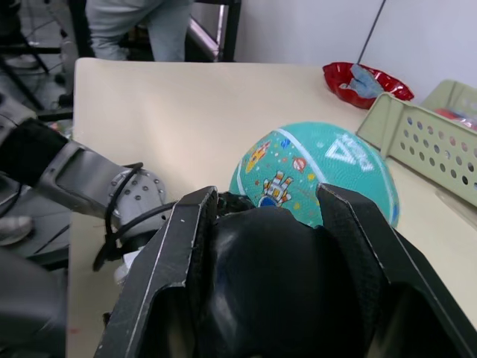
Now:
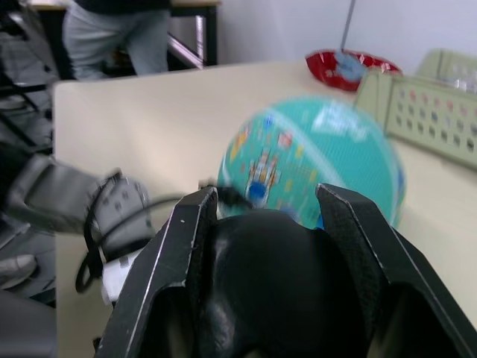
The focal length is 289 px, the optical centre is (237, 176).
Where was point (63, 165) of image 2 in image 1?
[90, 150]
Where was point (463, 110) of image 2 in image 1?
[464, 147]
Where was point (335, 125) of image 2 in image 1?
[345, 156]
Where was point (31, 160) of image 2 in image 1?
[65, 145]
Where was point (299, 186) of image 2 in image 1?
[305, 206]
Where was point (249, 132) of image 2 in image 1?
[267, 149]
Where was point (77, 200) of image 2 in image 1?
[101, 186]
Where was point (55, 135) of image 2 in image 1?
[74, 112]
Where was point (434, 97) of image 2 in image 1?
[438, 129]
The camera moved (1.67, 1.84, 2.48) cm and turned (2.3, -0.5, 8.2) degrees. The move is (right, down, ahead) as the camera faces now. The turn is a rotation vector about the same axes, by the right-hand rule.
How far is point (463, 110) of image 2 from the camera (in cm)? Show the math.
Same point in image 1: (464, 147)
Lens distortion: too large to triangulate
Estimated depth ≈ 40.7 cm
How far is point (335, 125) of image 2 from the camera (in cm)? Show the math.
Same point in image 1: (345, 156)
Lens distortion: small
With the camera's turn undone = (345, 156) rotated by (-2.3, 0.5, -8.2) degrees = (344, 152)
Parallax in y = 152 - 125 = 27 px
Pixels from centre = 152 - 176 = -24 px
Depth = (focal length × move down - pixels from centre × move ahead) / parallax = (289 × 1.84 - (-24) × 2.48) / 27 = (531.76 - (-59.52)) / 27 = 591.28 / 27 = 21.9 cm
